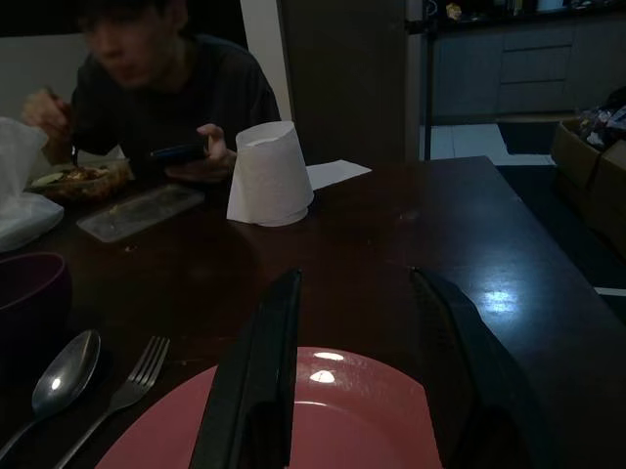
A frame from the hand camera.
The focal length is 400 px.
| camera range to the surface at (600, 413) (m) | 0.227 |
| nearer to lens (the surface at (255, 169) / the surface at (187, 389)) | surface at (187, 389) |
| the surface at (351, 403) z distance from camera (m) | 0.240 |
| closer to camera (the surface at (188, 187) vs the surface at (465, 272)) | surface at (465, 272) |
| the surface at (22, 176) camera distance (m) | 0.536 |
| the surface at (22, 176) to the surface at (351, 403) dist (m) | 0.547 |
